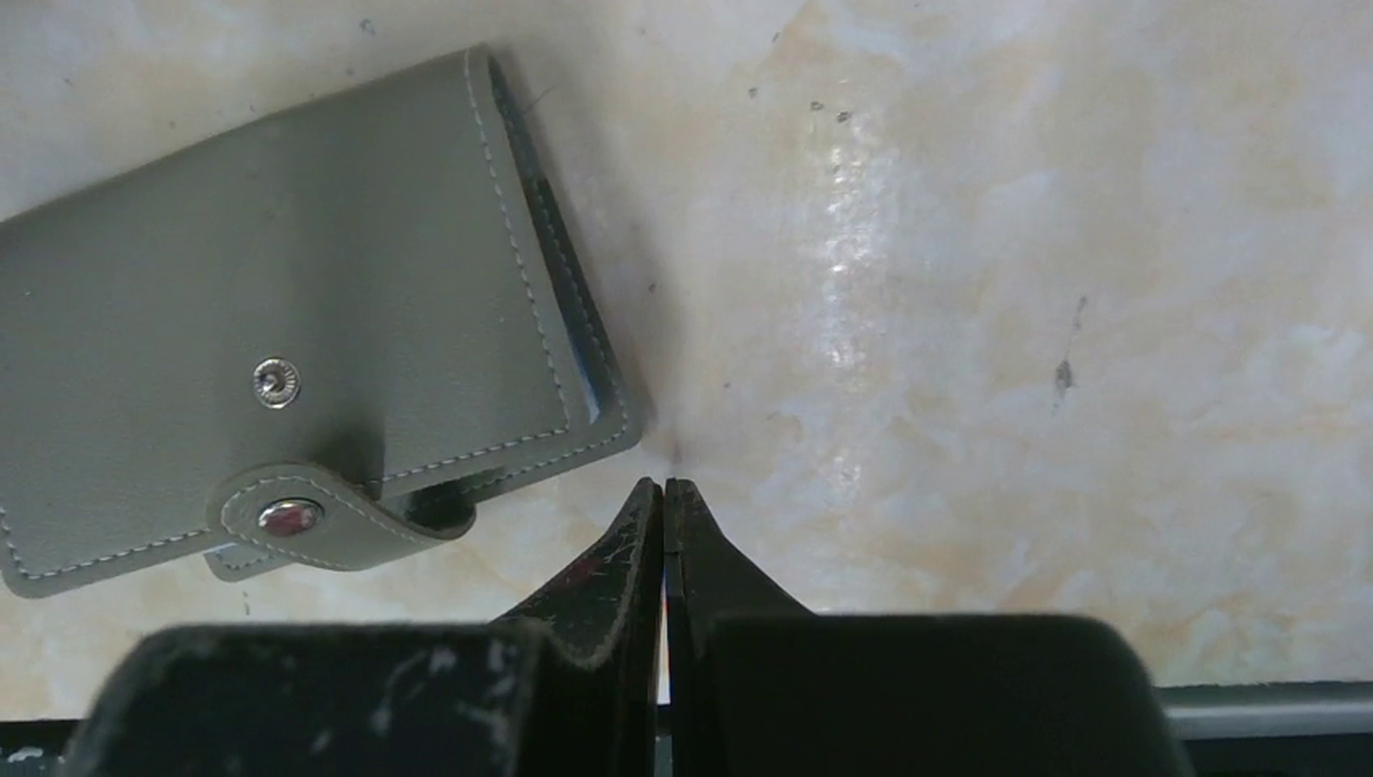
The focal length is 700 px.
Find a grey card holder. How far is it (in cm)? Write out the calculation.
Location: (306, 363)
Opposite edges: (191, 148), (349, 569)
Apparent span = √((349 - 191)² + (569 - 148)²) = 450 px
True span ≈ 8.2 cm
Distance = focal length × true span / apparent span = 700 × 8.2 / 450 = 12.8 cm
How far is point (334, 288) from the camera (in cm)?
12.3
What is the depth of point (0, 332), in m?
0.125
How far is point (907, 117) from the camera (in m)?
0.139
